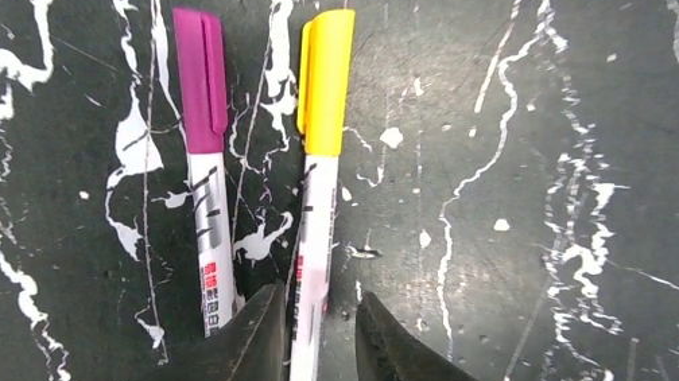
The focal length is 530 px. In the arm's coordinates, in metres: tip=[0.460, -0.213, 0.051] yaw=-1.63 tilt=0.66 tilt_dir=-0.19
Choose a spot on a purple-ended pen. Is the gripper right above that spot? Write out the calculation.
Purple-ended pen: at (197, 28)
Going straight down, the gripper lands at: (313, 278)
Offset right in the picture: about -0.032 m
Offset up in the picture: about 0.073 m
Picture right, in the arm's axes = (cos(yaw), sin(yaw)) = (cos(-1.63), sin(-1.63)) = (-0.059, -0.998)
Picture up, in the arm's axes = (-sin(yaw), cos(yaw)) = (0.998, -0.059)
Move = offset right * picture right + offset up * picture up = -0.032 * (-0.059, -0.998) + 0.073 * (0.998, -0.059) = (0.075, 0.028) m
Target = tip + move = (0.460, -0.213) + (0.075, 0.028) = (0.535, -0.185) m
Length of the move = sqrt(0.075^2 + 0.028^2) = 0.080 m
Lined up (within 0.02 m)? 0.080 >= 0.02, so no
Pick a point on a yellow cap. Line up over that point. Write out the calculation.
Yellow cap: at (326, 38)
Going straight down, the gripper lands at: (313, 278)
Offset right in the picture: about 0.004 m
Offset up in the picture: about 0.071 m
Picture right, in the arm's axes = (cos(yaw), sin(yaw)) = (cos(-1.63), sin(-1.63)) = (-0.059, -0.998)
Picture up, in the arm's axes = (-sin(yaw), cos(yaw)) = (0.998, -0.059)
Move = offset right * picture right + offset up * picture up = 0.004 * (-0.059, -0.998) + 0.071 * (0.998, -0.059) = (0.071, -0.008) m
Target = tip + move = (0.460, -0.213) + (0.071, -0.008) = (0.531, -0.221) m
Length of the move = sqrt(0.071^2 + (-0.008)^2) = 0.071 m
Lined up before moving (within 0.02 m)? 0.071 >= 0.02, so no
